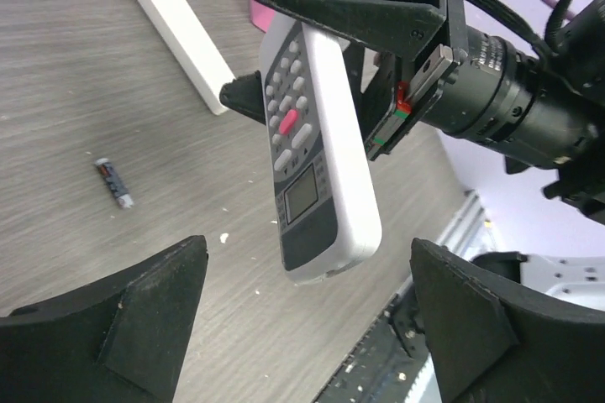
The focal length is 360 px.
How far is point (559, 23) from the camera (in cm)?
18.5
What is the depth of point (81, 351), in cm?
6.9
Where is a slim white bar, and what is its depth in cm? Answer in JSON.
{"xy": [183, 50], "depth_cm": 33.8}
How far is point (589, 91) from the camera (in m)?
0.177
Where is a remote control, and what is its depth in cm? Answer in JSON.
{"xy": [319, 152], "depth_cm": 12.7}
